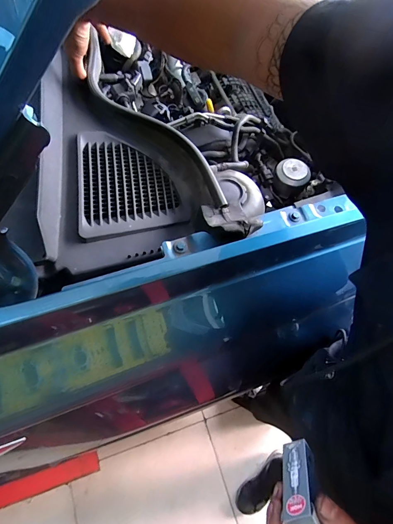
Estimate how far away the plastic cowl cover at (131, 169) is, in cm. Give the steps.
Edges: (44, 73), (158, 254)
Actual size ≈ 34.1 cm
Size in pixels = √((158 - 44)² + (254 - 73)²) = 214 px
Focal length ≈ 310 px
Distance from the camera = focal length × actual size / size in pixels = 310 × 34.1 / 214 = 49.4 cm
